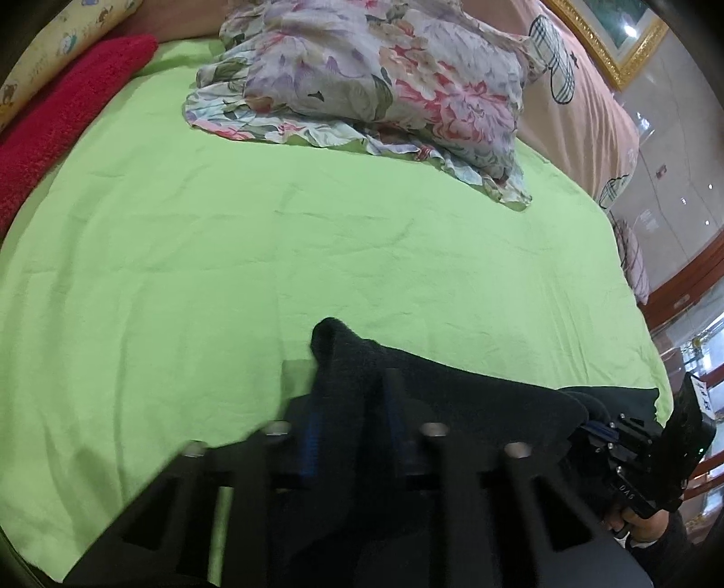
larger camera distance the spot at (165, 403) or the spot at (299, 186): The spot at (299, 186)
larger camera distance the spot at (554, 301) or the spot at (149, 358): The spot at (554, 301)
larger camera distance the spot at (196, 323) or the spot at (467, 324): The spot at (467, 324)
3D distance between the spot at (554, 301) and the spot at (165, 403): 38.1 centimetres
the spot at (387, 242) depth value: 20.0 centimetres
